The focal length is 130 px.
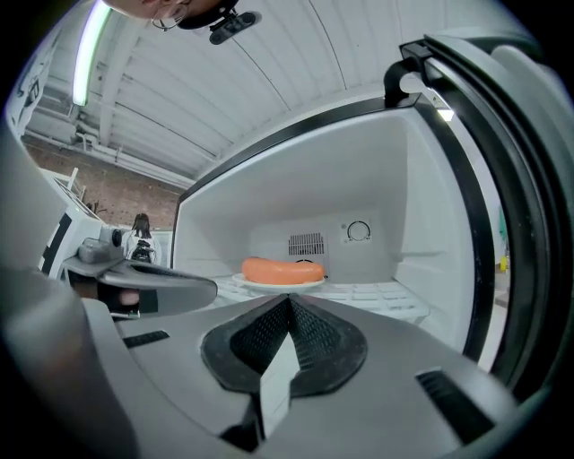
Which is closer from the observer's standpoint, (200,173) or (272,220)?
(272,220)

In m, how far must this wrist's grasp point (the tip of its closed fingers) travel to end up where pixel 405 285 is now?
0.150

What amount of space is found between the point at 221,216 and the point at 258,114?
182.4cm

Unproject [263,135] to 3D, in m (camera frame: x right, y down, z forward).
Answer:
(-0.341, -1.213, 1.559)

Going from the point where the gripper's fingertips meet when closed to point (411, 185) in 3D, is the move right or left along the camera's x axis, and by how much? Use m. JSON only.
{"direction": "right", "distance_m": 0.116}

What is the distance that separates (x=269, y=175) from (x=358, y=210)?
0.191 meters

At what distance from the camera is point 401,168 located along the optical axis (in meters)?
0.103

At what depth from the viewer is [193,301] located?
91 millimetres

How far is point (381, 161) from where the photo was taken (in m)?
0.118

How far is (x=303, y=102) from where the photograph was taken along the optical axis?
4.138ft

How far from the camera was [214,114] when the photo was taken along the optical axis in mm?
1287

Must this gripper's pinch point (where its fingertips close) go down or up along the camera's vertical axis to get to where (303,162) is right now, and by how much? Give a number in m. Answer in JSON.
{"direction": "up", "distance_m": 0.122}

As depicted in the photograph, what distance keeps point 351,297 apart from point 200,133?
8.019 ft

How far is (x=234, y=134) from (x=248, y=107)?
20.54 inches

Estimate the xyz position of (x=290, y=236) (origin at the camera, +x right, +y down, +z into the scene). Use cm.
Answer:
(0.3, 2.1, 32.6)

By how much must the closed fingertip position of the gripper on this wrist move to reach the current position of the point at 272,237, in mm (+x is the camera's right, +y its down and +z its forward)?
(-37, -28, 242)

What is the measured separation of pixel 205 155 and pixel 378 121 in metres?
2.670

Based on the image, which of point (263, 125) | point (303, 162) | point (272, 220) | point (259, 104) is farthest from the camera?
point (263, 125)

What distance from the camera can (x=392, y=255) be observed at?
0.182m

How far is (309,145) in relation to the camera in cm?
11.2

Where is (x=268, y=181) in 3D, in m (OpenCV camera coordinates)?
(-0.026, -0.059, 0.166)

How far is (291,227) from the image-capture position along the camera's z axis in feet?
1.068

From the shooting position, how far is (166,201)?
1986 millimetres

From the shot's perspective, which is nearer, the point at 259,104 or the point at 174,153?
the point at 259,104

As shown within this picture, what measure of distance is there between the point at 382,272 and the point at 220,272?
34.4 centimetres

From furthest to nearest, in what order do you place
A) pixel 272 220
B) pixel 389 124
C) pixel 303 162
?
pixel 272 220 > pixel 303 162 > pixel 389 124

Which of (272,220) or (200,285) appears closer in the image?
(200,285)
